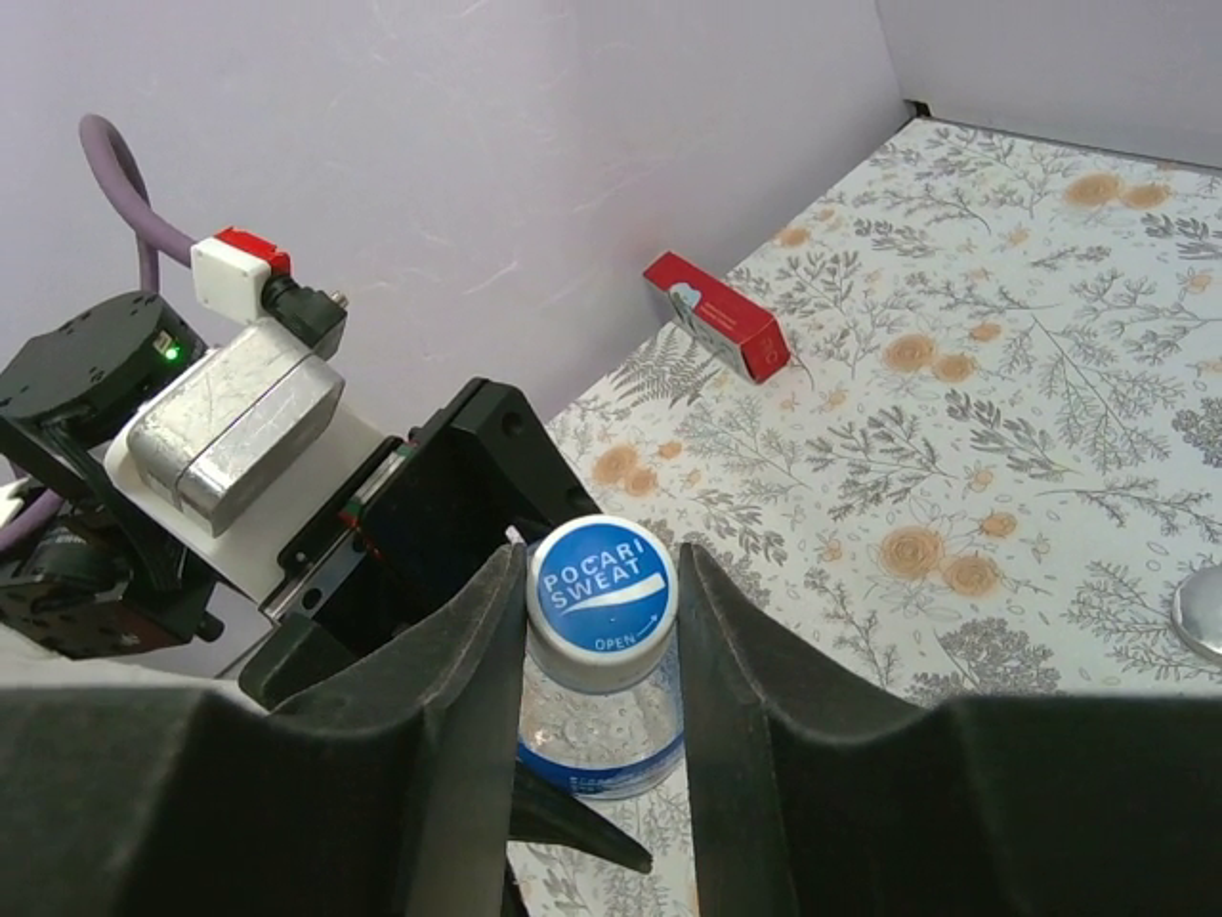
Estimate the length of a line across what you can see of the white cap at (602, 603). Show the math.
Physical size ≈ 3.2 cm
Endpoints: (602, 516), (602, 692)
Size in pixels = 692 - 516 = 176 px
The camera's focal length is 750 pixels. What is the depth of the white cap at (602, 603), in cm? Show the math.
Depth = focal length * physical size / size in pixels = 750 * 3.2 / 176 = 13.6 cm
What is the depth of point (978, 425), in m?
0.521
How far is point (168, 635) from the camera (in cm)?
28.0
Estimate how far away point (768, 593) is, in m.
0.523
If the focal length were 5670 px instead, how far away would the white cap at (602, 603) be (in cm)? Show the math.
Depth = focal length * physical size / size in pixels = 5670 * 3.2 / 176 = 103.1 cm
